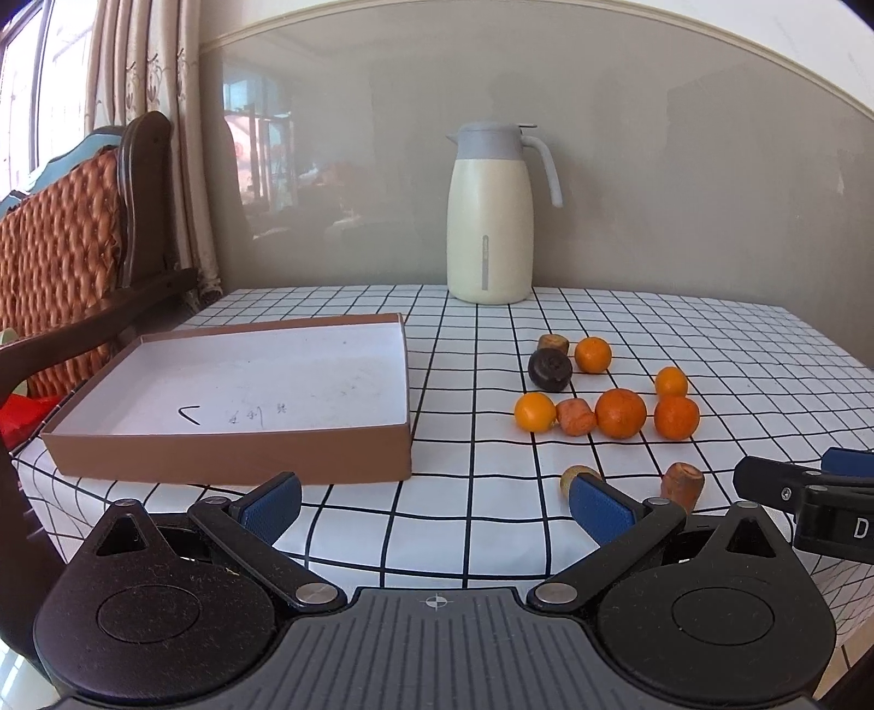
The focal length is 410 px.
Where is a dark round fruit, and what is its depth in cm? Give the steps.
Pixel: (550, 371)
Endpoints: (527, 365), (571, 374)
Apparent span = √((571 - 527)² + (374 - 365)²) = 45 px
Real span ≈ 4.3 cm
Distance from the camera = focal length · real span / apparent span = 410 · 4.3 / 45 = 39.2 cm
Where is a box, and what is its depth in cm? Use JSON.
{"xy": [232, 405], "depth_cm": 35.5}
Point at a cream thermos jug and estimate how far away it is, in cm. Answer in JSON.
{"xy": [490, 213], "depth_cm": 53.7}
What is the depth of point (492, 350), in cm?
45.9
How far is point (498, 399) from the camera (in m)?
0.366
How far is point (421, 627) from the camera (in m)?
0.053
